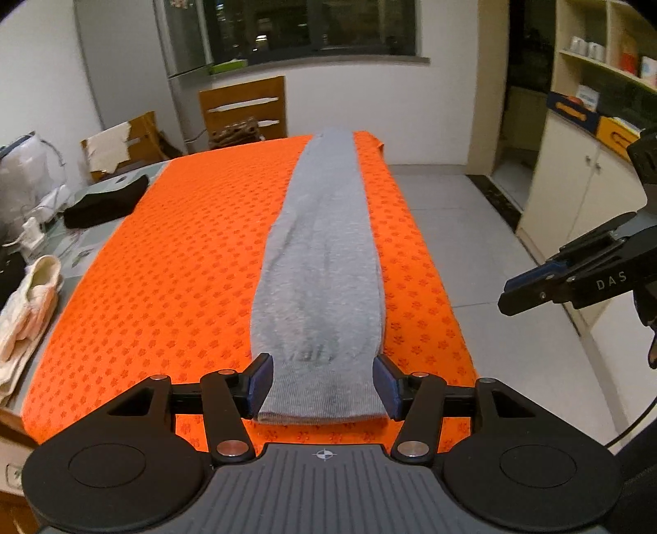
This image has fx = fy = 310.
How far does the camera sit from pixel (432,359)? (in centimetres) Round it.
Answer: About 29 centimeters from the camera.
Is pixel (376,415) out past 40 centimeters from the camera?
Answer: no
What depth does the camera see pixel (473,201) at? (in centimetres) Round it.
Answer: Pixel (473,201) sits about 186 centimeters away.
